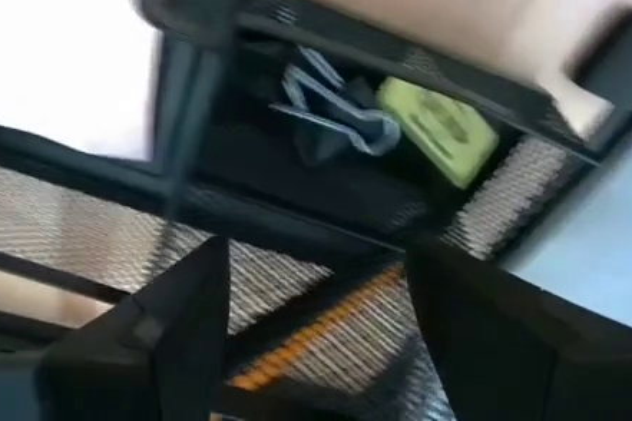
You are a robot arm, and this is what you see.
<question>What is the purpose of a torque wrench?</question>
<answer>A torque wrench is used to tighten a fastener to a specified torque.</answer>
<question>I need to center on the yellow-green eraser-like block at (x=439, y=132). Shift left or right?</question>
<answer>Right.</answer>
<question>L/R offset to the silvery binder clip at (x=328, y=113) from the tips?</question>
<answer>0.7cm right.</answer>
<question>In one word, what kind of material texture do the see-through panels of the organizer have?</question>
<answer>Mesh.</answer>
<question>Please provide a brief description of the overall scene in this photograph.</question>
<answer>The photograph shows a tilted, slightly blurred view of a black mesh organizer with dark frames and compartments. One compartment holds a few small items, and two dark gripper fingers extend into the view from the lower edge.</answer>
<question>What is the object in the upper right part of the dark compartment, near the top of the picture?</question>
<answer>It is a small yellow-green block-like item with a darker mark on its face.</answer>
